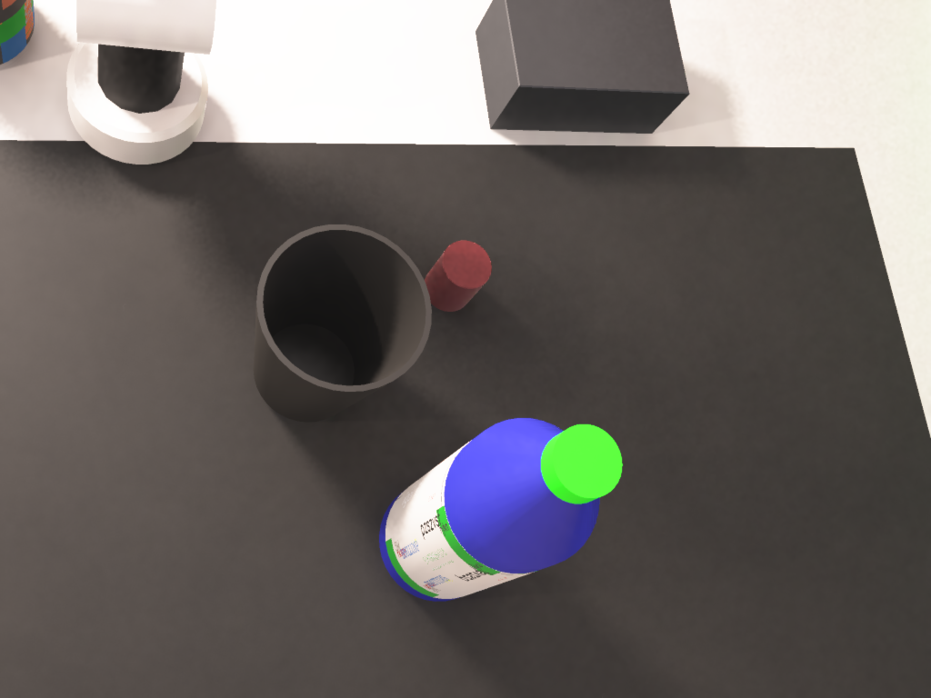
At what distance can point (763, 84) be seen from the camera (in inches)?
32.39

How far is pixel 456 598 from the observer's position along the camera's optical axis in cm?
63.7

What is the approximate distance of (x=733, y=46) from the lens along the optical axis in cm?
82.5

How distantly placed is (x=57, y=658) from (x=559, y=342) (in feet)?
1.110

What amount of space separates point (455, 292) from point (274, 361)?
0.149 m

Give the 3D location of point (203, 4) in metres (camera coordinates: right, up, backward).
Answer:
(-0.126, 0.166, -0.542)

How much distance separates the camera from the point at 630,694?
651 millimetres

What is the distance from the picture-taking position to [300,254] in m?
0.570

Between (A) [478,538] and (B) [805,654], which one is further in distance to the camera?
(B) [805,654]

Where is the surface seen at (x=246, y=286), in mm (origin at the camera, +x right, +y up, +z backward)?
(-127, 36, -656)

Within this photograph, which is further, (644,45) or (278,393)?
(644,45)

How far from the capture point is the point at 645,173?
2.514 ft

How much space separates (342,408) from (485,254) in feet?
0.428

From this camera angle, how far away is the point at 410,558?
585 millimetres

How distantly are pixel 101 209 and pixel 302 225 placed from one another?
11.5 cm

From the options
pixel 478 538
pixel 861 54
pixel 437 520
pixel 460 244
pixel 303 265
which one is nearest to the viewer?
pixel 478 538

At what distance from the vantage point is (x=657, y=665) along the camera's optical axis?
0.662m
